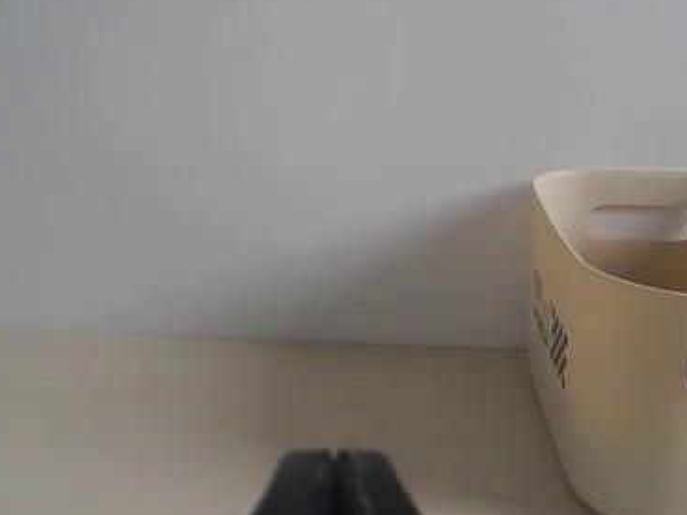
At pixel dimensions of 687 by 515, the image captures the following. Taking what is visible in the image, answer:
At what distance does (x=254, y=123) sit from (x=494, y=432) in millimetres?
263

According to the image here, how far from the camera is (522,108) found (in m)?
0.63

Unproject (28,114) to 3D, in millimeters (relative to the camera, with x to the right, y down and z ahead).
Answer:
(-216, -98, 632)

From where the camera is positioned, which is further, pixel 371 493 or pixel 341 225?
pixel 341 225

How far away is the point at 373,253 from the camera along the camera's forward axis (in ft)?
2.19

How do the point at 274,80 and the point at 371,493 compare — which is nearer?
the point at 371,493

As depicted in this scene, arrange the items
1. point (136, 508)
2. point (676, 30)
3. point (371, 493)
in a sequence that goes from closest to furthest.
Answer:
point (371, 493), point (136, 508), point (676, 30)

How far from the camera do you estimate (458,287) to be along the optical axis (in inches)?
26.72

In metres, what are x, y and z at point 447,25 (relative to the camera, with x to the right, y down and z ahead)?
(0.068, -0.152, 0.605)

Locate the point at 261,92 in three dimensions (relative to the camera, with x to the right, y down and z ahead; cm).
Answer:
(-5.6, -11.3, 62.4)

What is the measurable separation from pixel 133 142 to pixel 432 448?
0.29 meters

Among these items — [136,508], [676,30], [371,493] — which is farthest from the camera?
[676,30]

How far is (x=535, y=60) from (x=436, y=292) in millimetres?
181

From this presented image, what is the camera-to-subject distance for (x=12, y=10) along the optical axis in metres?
0.60

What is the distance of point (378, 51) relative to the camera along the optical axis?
2.009 feet

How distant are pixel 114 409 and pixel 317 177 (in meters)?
0.21

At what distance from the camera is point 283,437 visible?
569mm

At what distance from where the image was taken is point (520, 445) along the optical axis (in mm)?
569

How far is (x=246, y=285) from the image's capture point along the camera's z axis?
2.232 ft

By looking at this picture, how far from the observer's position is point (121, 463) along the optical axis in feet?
1.76

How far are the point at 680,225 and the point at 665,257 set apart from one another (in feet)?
0.08

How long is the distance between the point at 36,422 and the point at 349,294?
237mm
